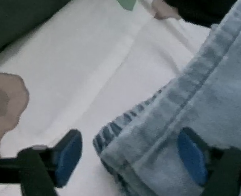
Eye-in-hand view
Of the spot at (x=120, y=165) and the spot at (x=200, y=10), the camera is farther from the spot at (x=200, y=10).
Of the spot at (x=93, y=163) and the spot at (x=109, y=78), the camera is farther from the spot at (x=109, y=78).
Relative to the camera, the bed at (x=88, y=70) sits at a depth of 266 mm.
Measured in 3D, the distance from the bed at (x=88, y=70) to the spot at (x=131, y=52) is 48 mm.
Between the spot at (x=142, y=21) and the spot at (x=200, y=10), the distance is 71 mm.
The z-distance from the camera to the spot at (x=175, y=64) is 262 mm.
